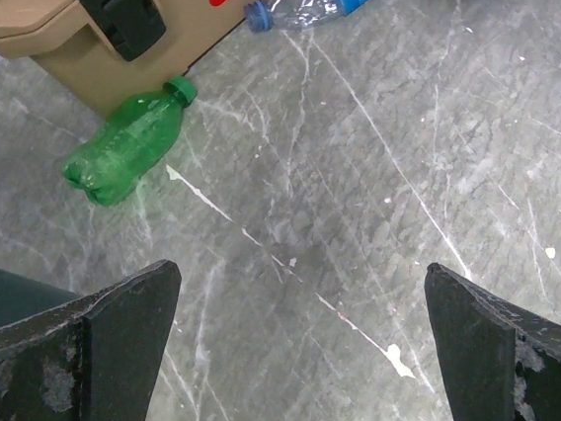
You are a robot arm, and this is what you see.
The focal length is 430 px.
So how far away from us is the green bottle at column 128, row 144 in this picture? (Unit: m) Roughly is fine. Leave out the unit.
0.43

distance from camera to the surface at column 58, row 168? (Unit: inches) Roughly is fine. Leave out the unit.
19

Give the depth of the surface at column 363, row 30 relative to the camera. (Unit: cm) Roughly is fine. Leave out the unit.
49

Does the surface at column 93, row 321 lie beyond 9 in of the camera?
no

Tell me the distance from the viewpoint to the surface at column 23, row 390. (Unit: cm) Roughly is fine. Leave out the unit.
7

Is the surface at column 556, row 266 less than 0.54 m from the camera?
yes

